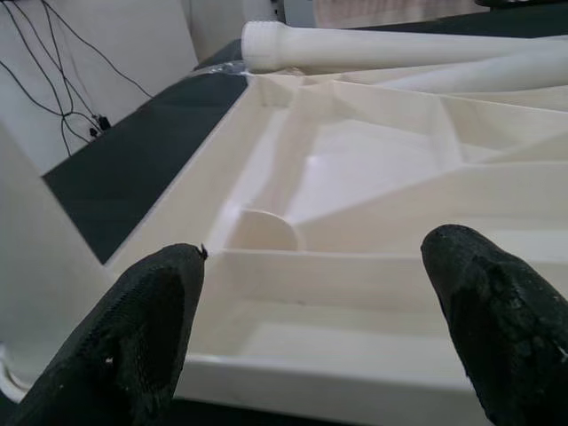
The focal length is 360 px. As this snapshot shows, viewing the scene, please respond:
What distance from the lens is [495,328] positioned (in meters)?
0.070

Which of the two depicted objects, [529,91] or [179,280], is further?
[529,91]

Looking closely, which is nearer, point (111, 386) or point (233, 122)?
point (111, 386)

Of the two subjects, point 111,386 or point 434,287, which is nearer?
point 111,386

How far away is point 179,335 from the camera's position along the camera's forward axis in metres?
0.082

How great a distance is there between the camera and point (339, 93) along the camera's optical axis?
321 mm

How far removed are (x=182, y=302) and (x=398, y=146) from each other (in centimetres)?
22.8

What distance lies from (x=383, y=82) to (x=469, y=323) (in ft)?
0.909

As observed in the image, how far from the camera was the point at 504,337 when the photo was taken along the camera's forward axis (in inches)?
2.65

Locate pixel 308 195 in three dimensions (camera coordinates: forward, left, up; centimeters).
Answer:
(23.8, -1.6, 1.0)

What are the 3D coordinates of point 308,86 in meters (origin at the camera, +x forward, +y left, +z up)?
(0.330, -0.023, 0.114)

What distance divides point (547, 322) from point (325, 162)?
0.217m

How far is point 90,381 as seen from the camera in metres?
0.059

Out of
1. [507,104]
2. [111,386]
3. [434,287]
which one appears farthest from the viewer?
[507,104]

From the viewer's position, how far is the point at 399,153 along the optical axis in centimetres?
26.4

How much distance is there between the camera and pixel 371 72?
0.324 m

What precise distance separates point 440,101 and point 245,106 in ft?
0.533

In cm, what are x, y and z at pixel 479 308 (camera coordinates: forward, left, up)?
(7.4, -4.1, -2.0)

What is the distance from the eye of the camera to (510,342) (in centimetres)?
6.6

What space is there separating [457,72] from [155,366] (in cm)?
31.7

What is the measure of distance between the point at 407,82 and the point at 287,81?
110 mm

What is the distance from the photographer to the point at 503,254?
0.253 ft

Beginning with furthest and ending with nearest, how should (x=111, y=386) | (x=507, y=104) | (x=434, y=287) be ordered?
(x=507, y=104) → (x=434, y=287) → (x=111, y=386)
